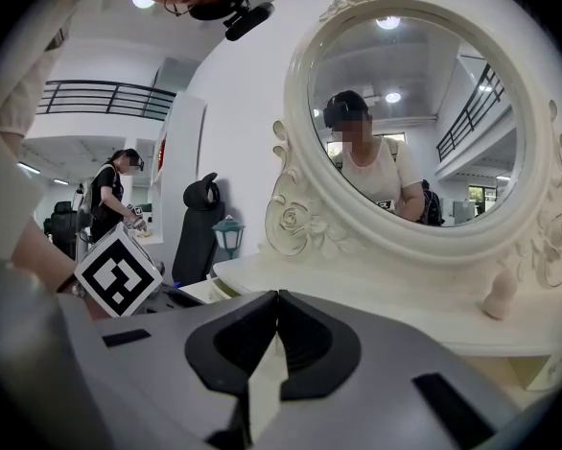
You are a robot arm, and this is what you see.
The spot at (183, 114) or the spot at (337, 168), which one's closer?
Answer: spot at (337, 168)
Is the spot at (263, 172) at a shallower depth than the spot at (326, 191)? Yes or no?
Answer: no
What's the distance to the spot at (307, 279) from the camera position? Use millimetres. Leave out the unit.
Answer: 245
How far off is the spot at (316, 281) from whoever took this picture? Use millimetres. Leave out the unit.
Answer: 239
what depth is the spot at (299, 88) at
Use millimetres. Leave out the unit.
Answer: 254
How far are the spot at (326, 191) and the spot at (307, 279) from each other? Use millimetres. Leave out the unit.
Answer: 158
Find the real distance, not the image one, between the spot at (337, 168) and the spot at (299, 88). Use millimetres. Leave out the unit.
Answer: 221
